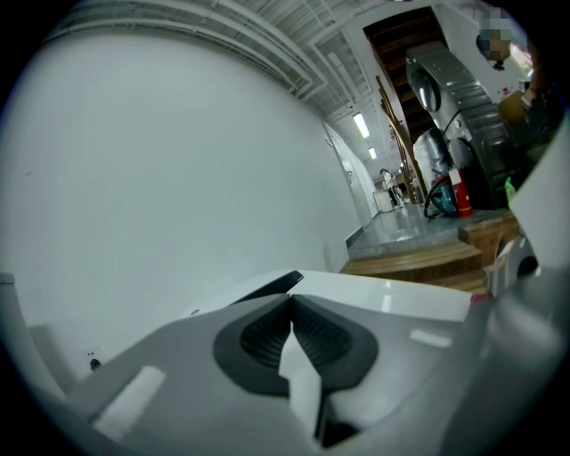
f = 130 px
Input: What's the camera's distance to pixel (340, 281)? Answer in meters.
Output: 0.316 m
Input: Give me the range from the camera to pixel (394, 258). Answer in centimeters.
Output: 89.9 cm
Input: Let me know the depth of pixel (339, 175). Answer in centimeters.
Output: 178.2 cm
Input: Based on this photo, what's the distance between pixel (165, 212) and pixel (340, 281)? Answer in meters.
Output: 0.560 m
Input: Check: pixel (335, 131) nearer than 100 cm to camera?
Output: Nope
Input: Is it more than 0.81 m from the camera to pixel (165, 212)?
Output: Nope
